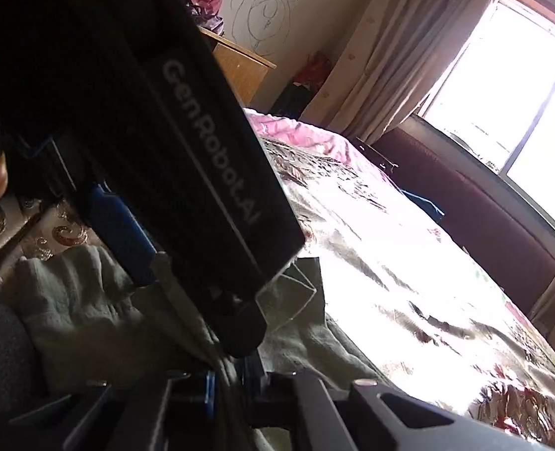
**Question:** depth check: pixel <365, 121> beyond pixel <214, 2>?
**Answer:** yes

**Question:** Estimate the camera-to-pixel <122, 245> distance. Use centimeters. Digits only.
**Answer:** 16

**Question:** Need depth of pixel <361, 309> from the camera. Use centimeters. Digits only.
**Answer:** 32

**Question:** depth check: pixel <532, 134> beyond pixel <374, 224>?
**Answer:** yes

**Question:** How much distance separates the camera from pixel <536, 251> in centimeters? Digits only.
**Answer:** 177

